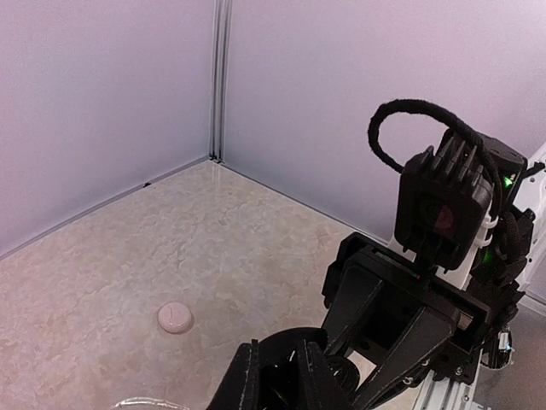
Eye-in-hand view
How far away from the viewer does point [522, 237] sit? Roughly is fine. The camera is 19 cm from point [522, 237].
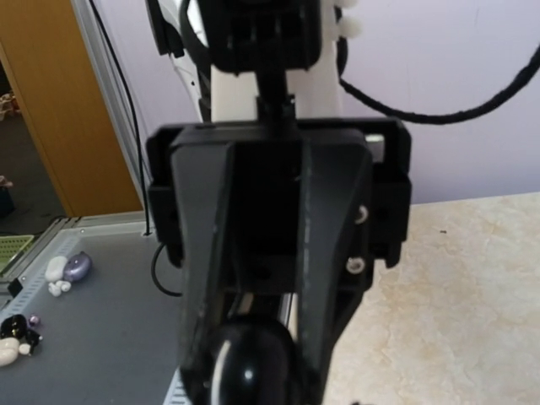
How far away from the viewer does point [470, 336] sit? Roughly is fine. The camera is 45 cm from point [470, 336].
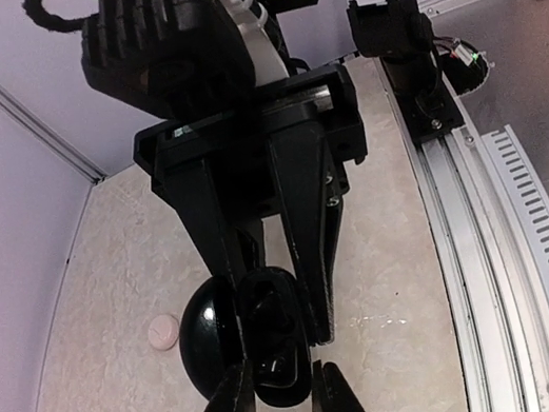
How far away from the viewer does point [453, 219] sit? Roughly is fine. The camera is 35 cm from point [453, 219].
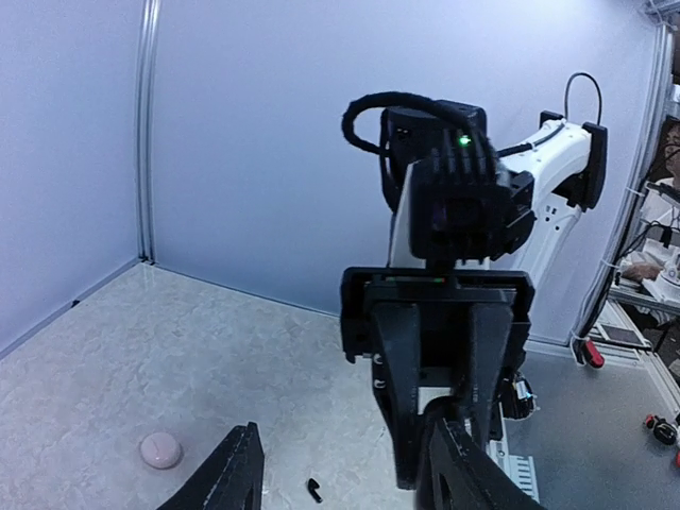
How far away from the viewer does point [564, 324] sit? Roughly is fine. The camera is 70 cm from point [564, 324].
